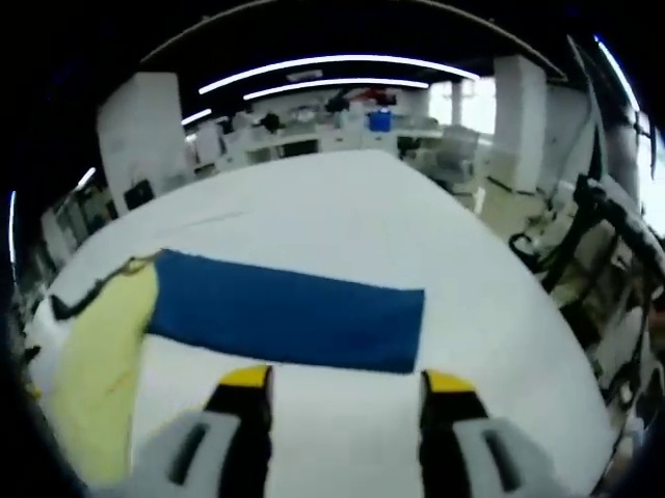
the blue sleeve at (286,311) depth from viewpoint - 8.0 inches.
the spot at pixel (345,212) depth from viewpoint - 14.5 inches.
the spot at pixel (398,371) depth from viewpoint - 5.9 inches.
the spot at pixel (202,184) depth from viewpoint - 31.6 inches.
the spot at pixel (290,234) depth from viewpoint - 12.7 inches.
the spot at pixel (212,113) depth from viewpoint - 156.0 inches.
